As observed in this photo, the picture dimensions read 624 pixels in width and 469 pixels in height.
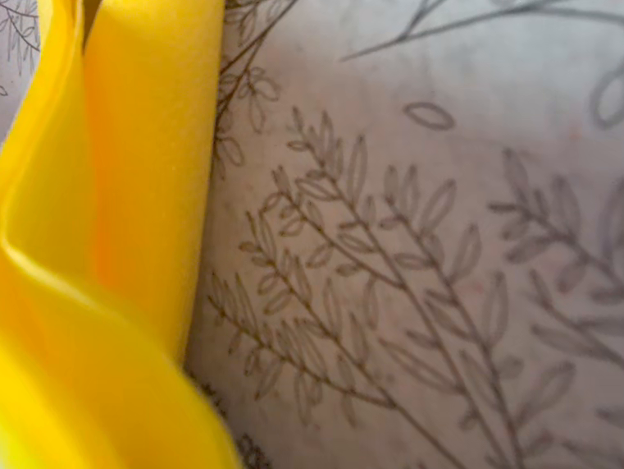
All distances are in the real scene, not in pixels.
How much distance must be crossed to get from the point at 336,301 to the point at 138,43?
0.04m

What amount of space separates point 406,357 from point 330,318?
11 mm

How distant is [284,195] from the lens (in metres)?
0.09

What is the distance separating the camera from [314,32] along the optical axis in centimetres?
8.0

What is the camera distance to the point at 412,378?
7.9 cm

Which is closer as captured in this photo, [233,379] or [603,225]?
[603,225]

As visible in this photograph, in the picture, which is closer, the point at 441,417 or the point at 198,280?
the point at 441,417

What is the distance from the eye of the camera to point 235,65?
89 millimetres

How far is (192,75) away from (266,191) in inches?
0.81

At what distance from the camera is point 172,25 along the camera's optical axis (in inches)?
3.04

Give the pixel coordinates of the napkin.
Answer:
[129, 151]

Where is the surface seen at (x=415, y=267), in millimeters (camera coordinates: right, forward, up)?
(11, 77, -3)

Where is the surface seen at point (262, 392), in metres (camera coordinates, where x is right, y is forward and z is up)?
(-0.009, 0.094, -0.023)

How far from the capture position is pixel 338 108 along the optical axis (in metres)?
0.08

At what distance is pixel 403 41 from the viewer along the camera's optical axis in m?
0.07

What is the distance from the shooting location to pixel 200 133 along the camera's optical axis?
84mm
